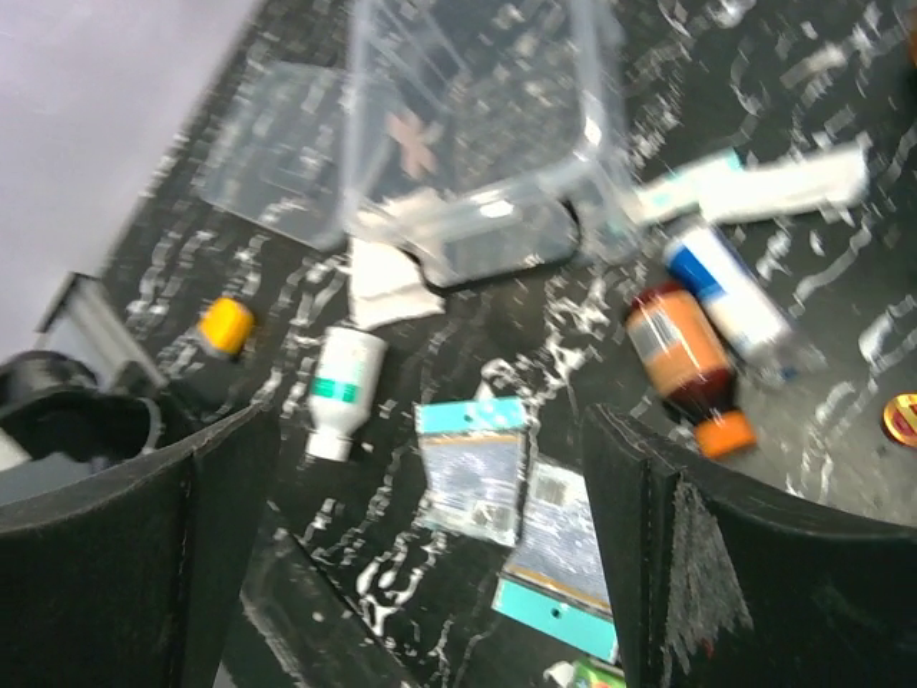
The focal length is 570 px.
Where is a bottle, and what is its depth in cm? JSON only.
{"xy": [679, 350], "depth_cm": 30.7}
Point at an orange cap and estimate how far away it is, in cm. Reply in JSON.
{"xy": [727, 433], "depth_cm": 29.4}
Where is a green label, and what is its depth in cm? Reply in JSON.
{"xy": [325, 387], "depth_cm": 42.5}
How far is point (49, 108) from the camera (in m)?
0.636
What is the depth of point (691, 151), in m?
0.380
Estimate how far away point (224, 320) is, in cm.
54.0
